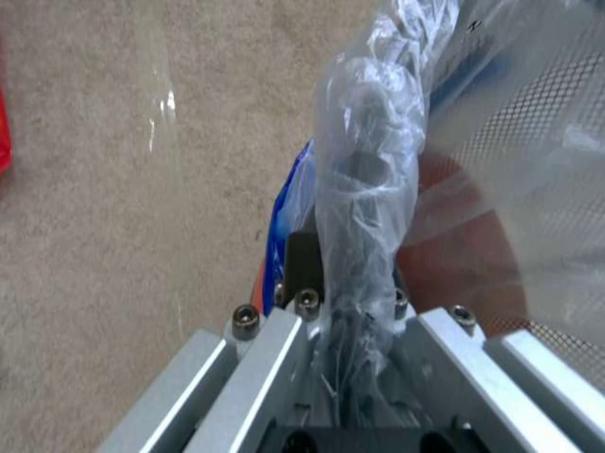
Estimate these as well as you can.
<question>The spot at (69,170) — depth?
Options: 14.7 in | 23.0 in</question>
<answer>14.7 in</answer>
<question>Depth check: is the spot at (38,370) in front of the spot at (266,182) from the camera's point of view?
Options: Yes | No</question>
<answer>Yes</answer>
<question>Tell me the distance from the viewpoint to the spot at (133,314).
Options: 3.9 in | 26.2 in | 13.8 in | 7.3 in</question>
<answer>13.8 in</answer>
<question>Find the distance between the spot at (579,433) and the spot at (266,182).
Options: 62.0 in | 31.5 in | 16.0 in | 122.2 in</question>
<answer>16.0 in</answer>
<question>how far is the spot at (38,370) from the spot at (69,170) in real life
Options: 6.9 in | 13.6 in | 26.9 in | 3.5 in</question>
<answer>6.9 in</answer>
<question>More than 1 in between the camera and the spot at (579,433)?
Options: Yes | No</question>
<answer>Yes</answer>
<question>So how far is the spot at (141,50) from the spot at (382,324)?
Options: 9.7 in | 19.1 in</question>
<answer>19.1 in</answer>
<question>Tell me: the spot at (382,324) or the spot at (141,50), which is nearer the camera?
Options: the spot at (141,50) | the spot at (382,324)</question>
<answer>the spot at (382,324)</answer>
